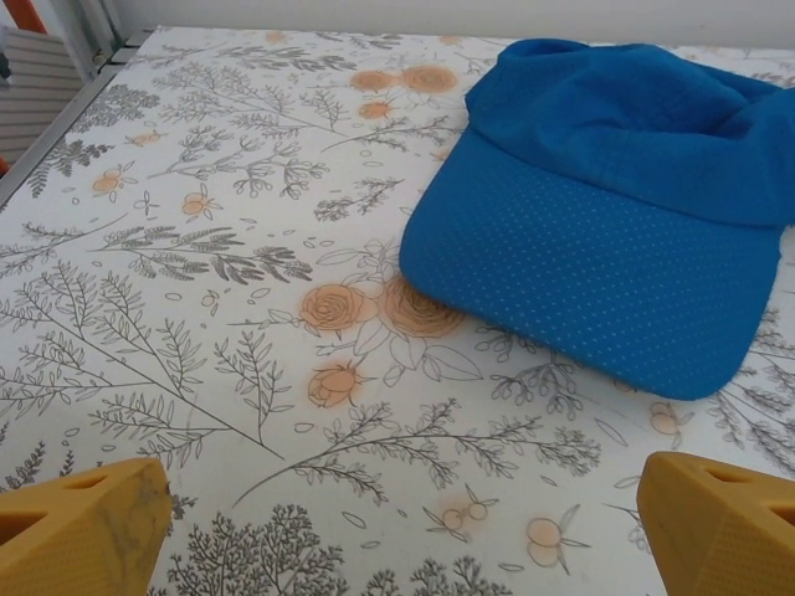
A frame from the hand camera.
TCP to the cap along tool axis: 131mm
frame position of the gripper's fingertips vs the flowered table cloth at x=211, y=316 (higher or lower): lower
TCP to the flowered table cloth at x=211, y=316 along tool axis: 124mm
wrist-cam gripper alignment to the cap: right 86mm, up 17mm
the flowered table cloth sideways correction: left 84mm
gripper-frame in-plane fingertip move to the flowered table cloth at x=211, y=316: left 84mm, down 29mm
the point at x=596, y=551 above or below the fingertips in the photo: below
